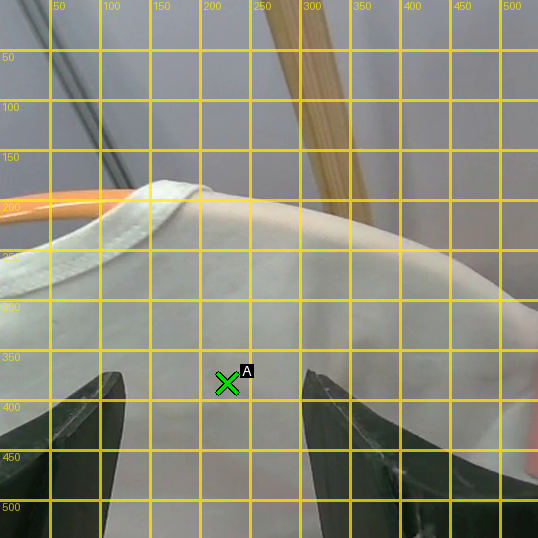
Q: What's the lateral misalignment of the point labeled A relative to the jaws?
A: 0.6 cm right
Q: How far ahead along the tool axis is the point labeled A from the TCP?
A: 4.5 cm
